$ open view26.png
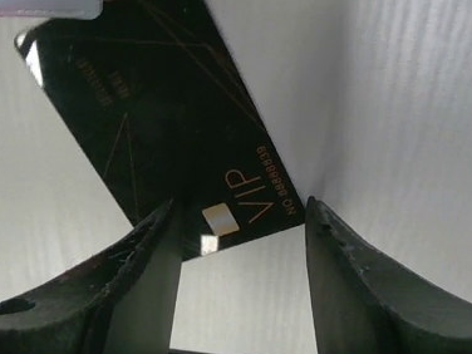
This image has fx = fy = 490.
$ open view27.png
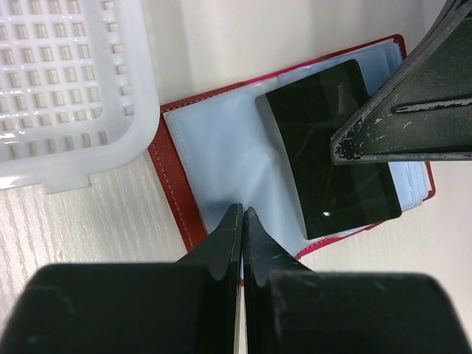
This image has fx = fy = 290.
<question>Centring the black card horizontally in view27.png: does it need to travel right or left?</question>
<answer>Left.</answer>
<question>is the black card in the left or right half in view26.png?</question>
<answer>Left.</answer>
